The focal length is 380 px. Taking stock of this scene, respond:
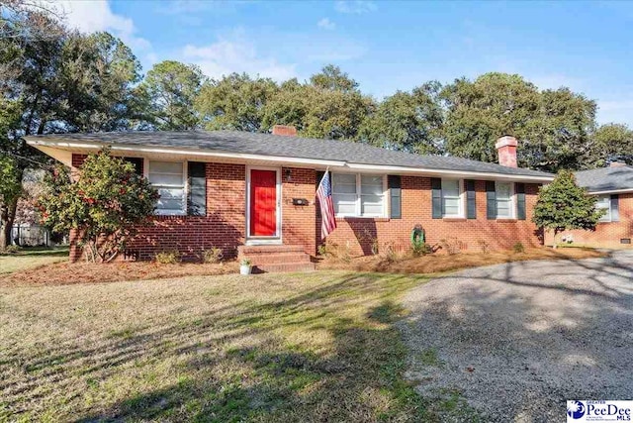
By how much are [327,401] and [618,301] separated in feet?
14.4

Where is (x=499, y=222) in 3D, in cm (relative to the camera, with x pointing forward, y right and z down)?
(1334, 651, 39)

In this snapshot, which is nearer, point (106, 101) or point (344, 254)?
point (344, 254)

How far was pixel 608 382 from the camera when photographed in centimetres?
271

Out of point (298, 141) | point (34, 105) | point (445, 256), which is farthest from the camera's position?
point (34, 105)

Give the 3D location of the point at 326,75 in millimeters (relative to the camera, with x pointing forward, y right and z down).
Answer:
(33562, 927, -12100)

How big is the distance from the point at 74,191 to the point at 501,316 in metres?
7.88

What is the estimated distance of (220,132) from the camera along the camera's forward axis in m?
12.9

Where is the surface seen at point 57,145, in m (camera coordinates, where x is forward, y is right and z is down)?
(8.14, -5.60, -1.44)

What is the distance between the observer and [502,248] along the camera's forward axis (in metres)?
13.3

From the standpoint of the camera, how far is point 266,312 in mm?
4941

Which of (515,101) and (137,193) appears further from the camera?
(515,101)

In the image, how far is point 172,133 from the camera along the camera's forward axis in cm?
1098

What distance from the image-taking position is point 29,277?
7.27 meters

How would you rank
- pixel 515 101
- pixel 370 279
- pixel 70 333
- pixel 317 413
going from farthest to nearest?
1. pixel 515 101
2. pixel 370 279
3. pixel 70 333
4. pixel 317 413

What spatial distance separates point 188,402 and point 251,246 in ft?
23.0

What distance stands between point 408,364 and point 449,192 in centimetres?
1049

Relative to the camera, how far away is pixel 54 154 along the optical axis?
9586 mm

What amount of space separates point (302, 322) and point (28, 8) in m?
10.9

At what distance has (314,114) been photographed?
27.8 meters

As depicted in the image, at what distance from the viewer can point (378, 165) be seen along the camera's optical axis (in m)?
11.0

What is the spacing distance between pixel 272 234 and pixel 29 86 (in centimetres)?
1330

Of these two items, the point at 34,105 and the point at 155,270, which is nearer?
the point at 155,270
